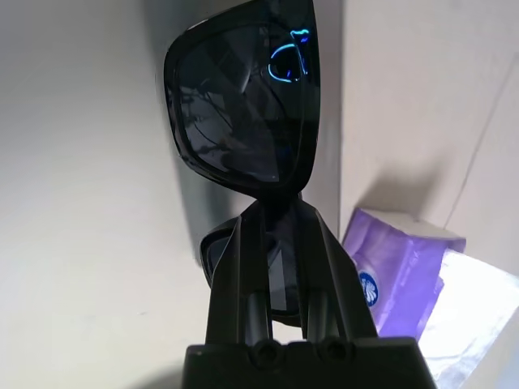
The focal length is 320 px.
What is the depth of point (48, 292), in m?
0.17
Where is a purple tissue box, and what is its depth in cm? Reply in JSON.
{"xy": [396, 275], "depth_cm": 24.5}
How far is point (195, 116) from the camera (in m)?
0.12
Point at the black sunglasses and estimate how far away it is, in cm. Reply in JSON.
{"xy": [244, 106], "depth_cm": 11.4}
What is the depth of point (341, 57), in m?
0.21
